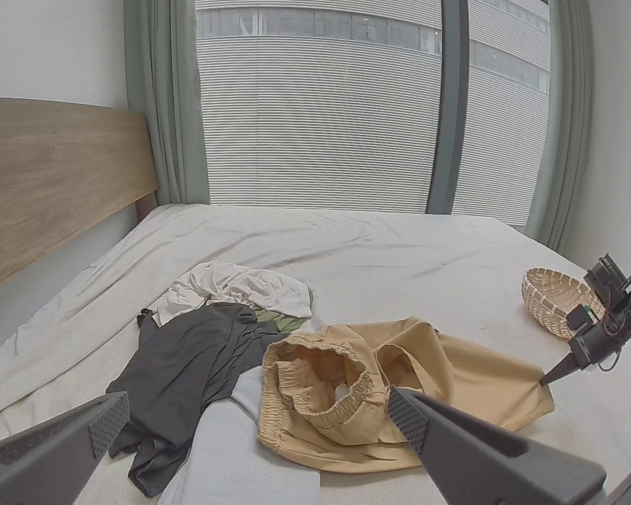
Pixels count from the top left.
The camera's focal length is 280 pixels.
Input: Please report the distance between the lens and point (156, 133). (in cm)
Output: Roughly 112.5 cm
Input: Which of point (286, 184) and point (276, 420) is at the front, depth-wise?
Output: Point (276, 420)
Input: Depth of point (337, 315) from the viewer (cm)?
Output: Roughly 60.2 cm
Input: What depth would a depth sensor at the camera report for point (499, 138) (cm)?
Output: Roughly 151.8 cm
